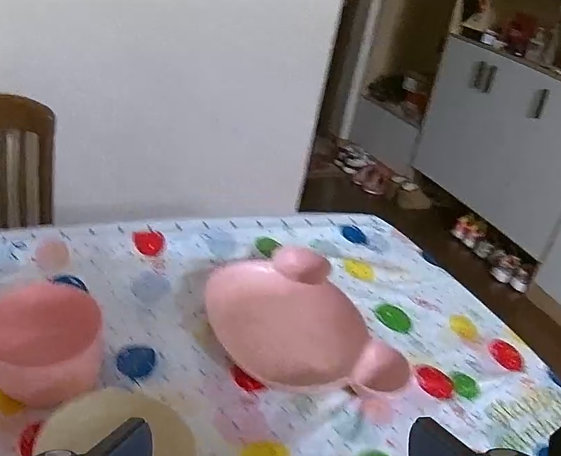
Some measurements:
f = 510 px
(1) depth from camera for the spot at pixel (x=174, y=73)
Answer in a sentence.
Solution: It's about 1.25 m away.
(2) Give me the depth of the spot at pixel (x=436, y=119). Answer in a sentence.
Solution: I'd say 2.67 m.
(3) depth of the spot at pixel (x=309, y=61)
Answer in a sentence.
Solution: That's 1.40 m.
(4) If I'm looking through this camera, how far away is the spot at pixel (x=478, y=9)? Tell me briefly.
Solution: Depth: 2.48 m.
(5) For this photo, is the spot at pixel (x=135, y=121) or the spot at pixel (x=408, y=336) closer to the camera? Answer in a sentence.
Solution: The spot at pixel (x=408, y=336) is closest.
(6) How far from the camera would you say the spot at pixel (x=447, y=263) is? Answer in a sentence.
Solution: It's roughly 2.35 m from the lens.
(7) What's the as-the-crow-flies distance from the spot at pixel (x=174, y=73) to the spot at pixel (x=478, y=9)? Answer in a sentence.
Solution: It comes to 1.99 m.
